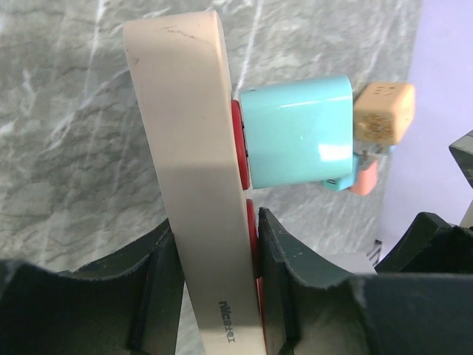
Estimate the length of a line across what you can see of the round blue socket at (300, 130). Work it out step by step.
Actual size ≈ 3.8 cm
Edges: (294, 82), (307, 182)
Size in the image = √((307 - 294)² + (182 - 82)²) = 101 px
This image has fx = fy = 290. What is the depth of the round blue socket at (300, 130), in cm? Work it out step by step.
Distance from the camera = focal length × actual size / size in the image = 290 × 3.8 / 101 = 10.9 cm
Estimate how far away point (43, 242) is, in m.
0.152
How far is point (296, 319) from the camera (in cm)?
5.3
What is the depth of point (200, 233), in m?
0.103
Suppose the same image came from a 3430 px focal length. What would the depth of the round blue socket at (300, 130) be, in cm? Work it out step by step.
Distance from the camera = focal length × actual size / size in the image = 3430 × 3.8 / 101 = 129.0 cm
